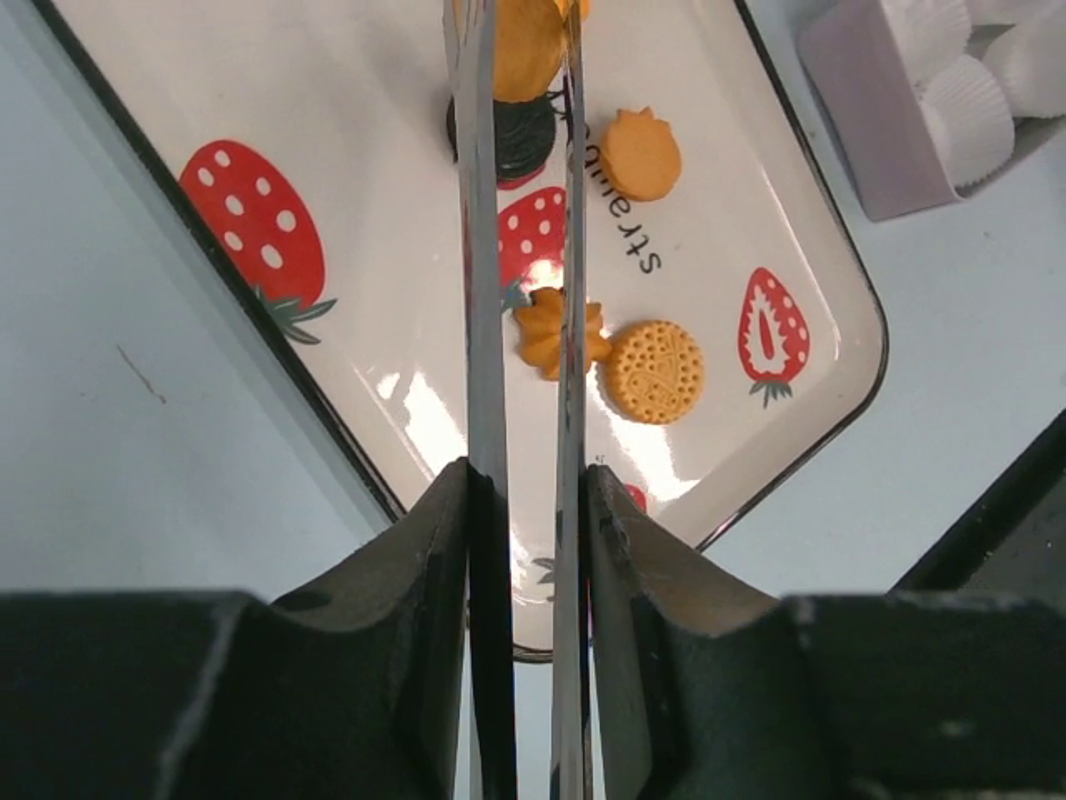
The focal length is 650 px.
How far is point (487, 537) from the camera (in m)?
0.124
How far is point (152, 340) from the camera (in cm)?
23.7
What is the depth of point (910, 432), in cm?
38.0
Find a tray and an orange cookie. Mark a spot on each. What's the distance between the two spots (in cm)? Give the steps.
Tray: at (293, 115), depth ≈ 24.8 cm
Orange cookie: at (657, 362), depth ≈ 29.9 cm
Difference in the image plane ≈ 17.4 cm
Depth difference = 29.9 − 24.8 = 5.1 cm
Straight-line distance = √(difference in the image plane² + depth difference²) = √(17.4² + 5.1²) = 18.1 cm
